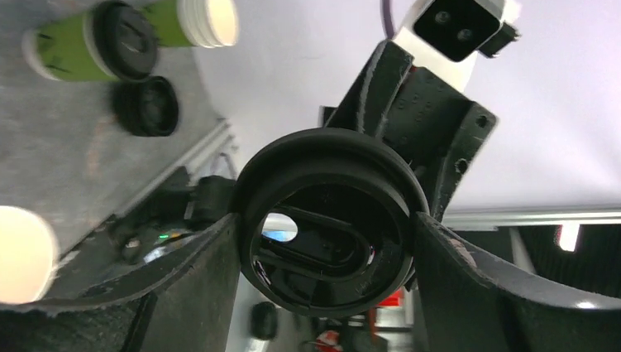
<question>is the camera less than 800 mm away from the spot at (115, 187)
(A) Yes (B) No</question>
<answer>A</answer>
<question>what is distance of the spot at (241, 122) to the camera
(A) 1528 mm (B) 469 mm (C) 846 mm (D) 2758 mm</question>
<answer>C</answer>
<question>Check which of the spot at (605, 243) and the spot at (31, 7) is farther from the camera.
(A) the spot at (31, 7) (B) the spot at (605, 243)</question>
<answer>B</answer>
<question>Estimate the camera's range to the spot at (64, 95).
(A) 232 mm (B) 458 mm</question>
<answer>B</answer>
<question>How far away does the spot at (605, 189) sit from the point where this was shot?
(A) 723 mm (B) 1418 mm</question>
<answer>A</answer>
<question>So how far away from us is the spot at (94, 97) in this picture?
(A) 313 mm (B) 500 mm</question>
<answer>B</answer>
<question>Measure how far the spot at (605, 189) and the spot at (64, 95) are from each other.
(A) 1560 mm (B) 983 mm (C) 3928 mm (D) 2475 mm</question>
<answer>B</answer>
